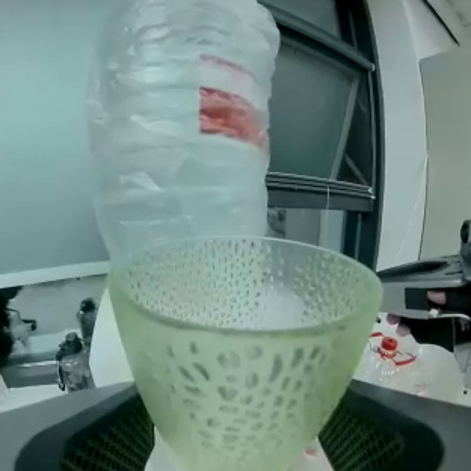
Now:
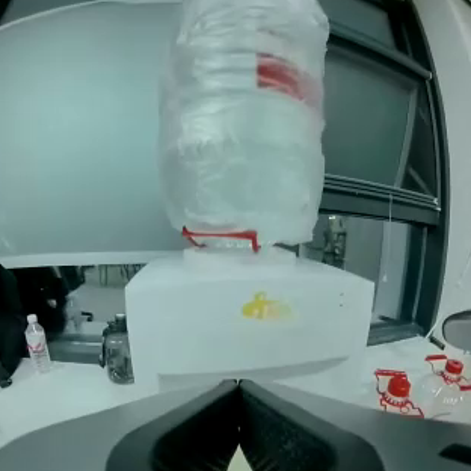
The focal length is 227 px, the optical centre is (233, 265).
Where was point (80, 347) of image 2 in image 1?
[34, 369]
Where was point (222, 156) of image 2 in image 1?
[166, 219]
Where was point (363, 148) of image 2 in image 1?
[302, 141]
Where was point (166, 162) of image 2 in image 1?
[106, 217]
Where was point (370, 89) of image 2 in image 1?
[312, 81]
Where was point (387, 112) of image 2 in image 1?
[327, 104]
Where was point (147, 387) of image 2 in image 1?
hidden
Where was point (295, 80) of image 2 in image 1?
[240, 119]
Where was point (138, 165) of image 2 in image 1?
[69, 171]
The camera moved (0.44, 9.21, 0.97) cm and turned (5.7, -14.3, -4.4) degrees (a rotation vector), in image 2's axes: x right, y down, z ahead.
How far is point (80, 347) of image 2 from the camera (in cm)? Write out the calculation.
Match in image 1: (34, 369)
Lens distortion: too large to triangulate
Depth by eye ~ 79.8 cm
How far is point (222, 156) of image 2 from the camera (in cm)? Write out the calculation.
Match in image 1: (166, 219)
Lens distortion: too large to triangulate
Depth by eye ~ 23.5 cm
